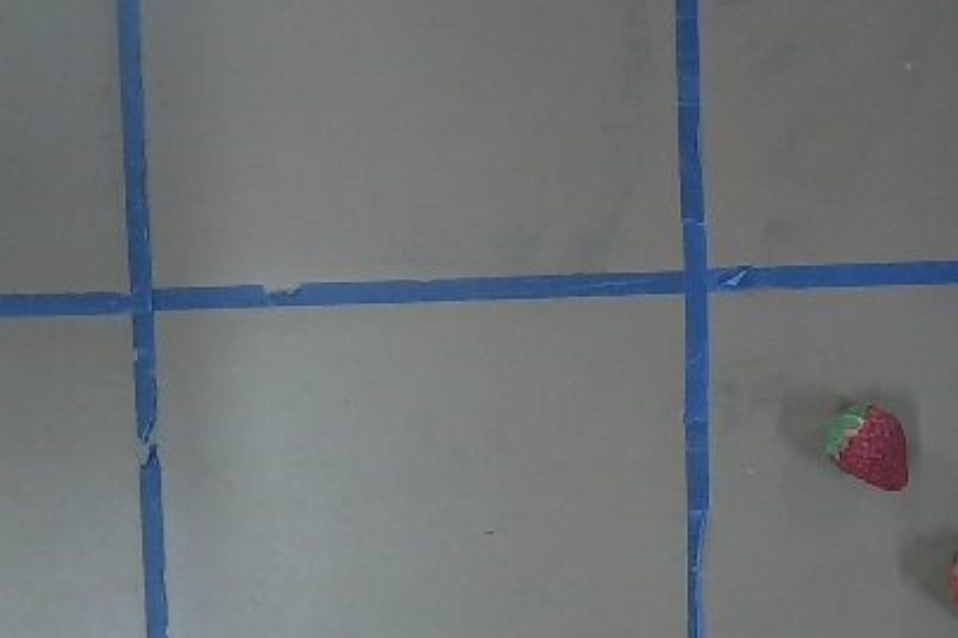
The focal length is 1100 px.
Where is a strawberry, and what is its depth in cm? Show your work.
Pixel: (869, 444)
Opposite edges: (826, 447), (904, 447)
Apparent span = 904 - 826 = 78 px
Real span ≈ 3.2 cm
Depth = focal length * real span / apparent span = 1100 * 3.2 / 78 = 45.1 cm
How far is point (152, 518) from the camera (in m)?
0.489
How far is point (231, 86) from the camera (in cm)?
48.0
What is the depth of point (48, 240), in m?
0.484
